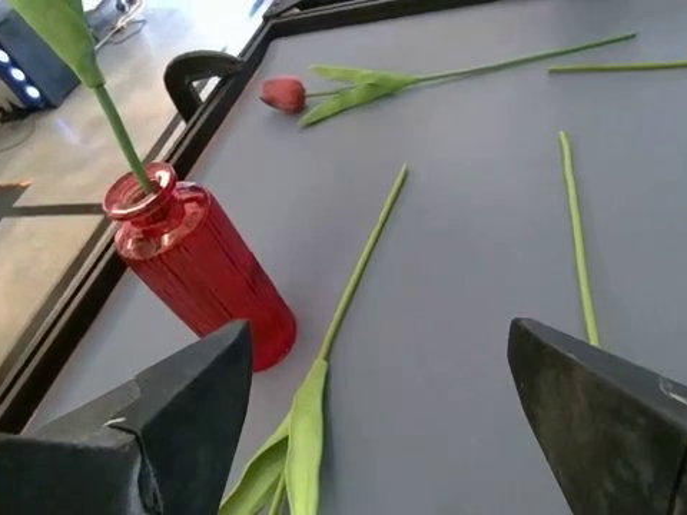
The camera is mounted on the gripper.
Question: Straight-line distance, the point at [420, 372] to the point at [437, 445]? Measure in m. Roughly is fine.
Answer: 0.04 m

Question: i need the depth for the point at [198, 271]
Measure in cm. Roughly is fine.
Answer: 22 cm

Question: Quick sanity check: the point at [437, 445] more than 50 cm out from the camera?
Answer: No

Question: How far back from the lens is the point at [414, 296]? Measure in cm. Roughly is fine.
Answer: 29 cm

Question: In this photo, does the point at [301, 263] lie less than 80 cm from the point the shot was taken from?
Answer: Yes

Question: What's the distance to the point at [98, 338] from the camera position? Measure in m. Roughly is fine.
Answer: 0.34 m

